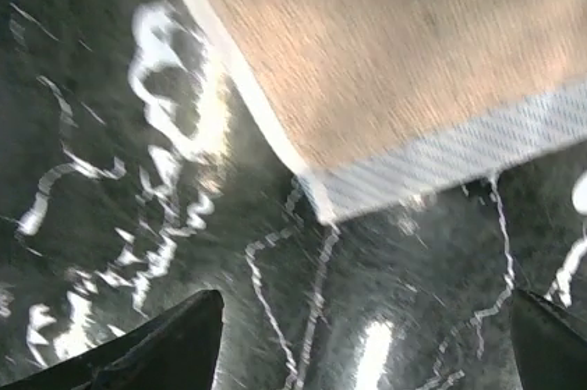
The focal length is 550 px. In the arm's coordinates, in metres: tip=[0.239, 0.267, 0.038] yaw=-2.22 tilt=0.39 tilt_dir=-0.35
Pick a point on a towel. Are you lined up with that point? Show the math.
Towel: at (418, 43)
Spot straight below the gripper: (376, 249)
Offset right in the image ≈ 0.011 m
Offset up in the image ≈ 0.065 m
Image right, in the arm's axes = (cos(yaw), sin(yaw)) = (cos(-2.22), sin(-2.22)) = (-0.605, -0.797)
Image up, in the arm's axes = (-sin(yaw), cos(yaw)) = (0.797, -0.605)
Move = offset right × image right + offset up × image up = 0.011 × (-0.605, -0.797) + 0.065 × (0.797, -0.605) = (0.045, -0.048) m
Target = tip + move = (0.239, 0.267) + (0.045, -0.048) = (0.284, 0.219) m
Distance to move = √(0.045² + (-0.048)²) = 0.066 m
Lined up (within 0.02 m)? 0.066 ≥ 0.02, so no
